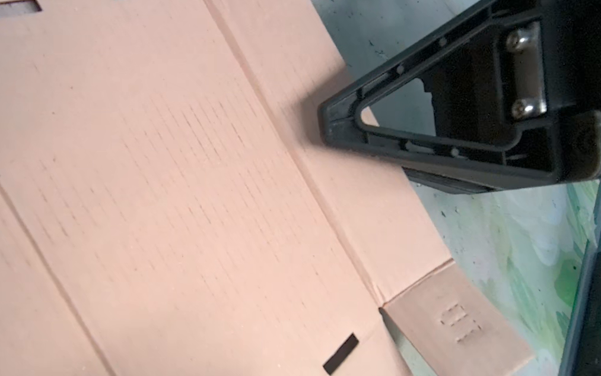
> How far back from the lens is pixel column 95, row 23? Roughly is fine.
roughly 13 cm
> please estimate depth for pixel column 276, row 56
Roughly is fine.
roughly 18 cm
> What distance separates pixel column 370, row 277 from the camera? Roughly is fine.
roughly 17 cm
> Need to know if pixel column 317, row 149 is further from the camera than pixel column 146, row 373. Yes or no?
yes
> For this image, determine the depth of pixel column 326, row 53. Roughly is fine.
roughly 20 cm
